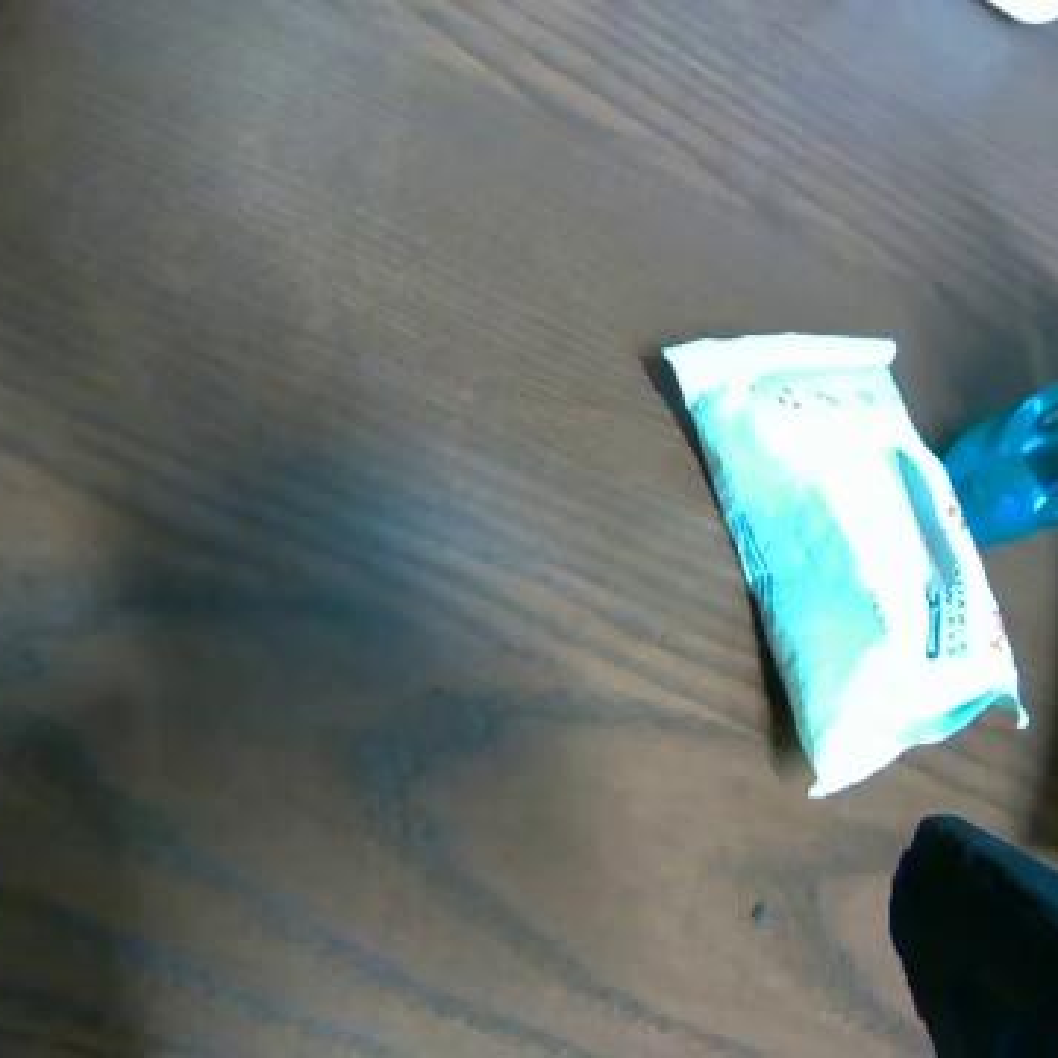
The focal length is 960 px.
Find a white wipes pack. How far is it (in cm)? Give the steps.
Pixel: (841, 509)
Edge pixels: (784, 335), (919, 743)
Apparent size = sqrt((919 - 784)**2 + (743 - 335)**2) = 430 px
Actual size ~ 11.5 cm
Depth = focal length * actual size / apparent size = 960 * 11.5 / 430 = 25.7 cm
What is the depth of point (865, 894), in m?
0.243
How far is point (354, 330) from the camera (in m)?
0.240
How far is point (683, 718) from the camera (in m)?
0.239
